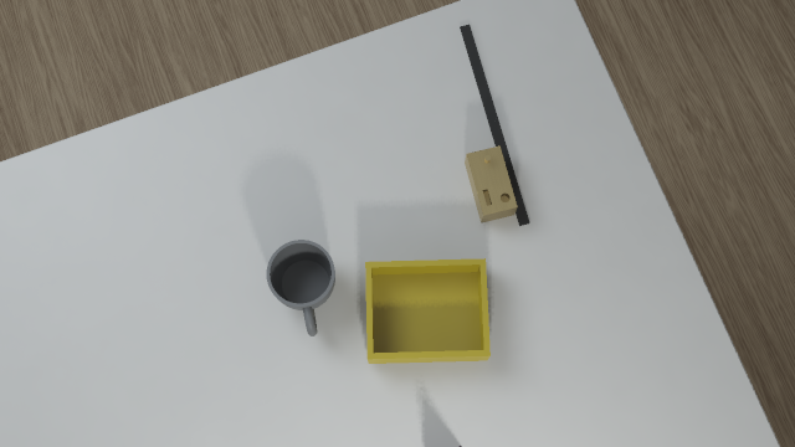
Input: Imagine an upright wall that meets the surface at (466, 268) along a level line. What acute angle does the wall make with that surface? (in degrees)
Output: 5 degrees.
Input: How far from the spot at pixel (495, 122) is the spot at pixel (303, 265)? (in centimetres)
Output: 28 cm.
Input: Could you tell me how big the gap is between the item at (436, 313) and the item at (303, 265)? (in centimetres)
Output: 3 cm.
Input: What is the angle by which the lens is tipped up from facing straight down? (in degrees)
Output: 14 degrees.
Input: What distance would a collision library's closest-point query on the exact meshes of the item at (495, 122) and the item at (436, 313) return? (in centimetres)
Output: 6 cm.
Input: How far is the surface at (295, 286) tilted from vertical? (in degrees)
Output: 90 degrees.
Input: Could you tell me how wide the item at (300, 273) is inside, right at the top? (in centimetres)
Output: 7 cm.
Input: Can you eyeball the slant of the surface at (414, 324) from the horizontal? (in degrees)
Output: 0 degrees.
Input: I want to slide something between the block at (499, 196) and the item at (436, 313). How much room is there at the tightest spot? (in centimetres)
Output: 5 cm.
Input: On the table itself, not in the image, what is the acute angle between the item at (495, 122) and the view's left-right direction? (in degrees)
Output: 75 degrees.
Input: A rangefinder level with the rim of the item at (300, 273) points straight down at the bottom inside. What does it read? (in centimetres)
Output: 6 cm.
